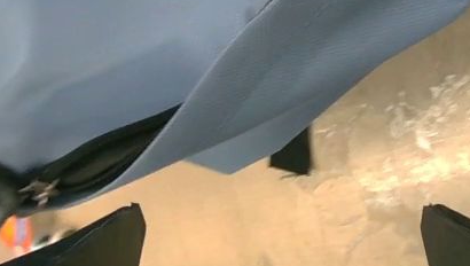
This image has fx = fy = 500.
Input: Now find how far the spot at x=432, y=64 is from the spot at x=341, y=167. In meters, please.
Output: ~0.081 m.
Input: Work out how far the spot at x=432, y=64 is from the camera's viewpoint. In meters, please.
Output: ~0.212 m.
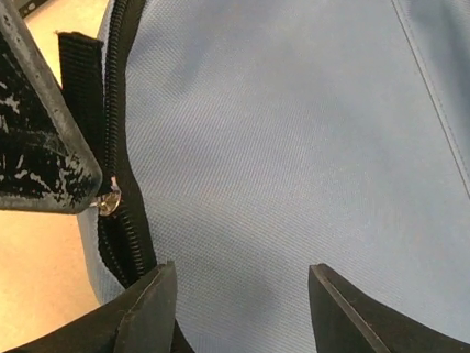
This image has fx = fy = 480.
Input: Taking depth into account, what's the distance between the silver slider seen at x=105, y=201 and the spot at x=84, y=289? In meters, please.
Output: ~0.132 m.
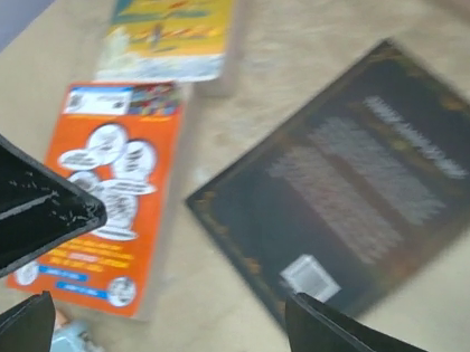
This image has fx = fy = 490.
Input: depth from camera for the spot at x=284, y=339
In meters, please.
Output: ~0.349 m.
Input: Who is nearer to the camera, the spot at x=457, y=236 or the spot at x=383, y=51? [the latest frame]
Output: The spot at x=457, y=236.
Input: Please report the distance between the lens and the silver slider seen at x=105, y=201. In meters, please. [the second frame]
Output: ~0.130 m.
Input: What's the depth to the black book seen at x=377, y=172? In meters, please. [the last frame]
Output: ~0.367 m.
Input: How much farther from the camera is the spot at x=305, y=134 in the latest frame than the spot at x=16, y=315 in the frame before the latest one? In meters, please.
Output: 0.149 m.
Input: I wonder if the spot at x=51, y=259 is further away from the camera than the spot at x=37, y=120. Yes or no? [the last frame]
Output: No.
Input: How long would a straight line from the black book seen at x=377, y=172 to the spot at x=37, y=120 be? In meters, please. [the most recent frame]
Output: ~0.326 m.
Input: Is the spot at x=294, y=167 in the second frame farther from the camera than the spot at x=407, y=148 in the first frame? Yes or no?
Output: No.
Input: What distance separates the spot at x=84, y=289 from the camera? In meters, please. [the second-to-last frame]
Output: ~0.245 m.
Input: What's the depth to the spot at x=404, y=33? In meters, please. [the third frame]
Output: ~0.413 m.
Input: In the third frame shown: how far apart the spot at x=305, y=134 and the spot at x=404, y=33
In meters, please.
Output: ~0.120 m.
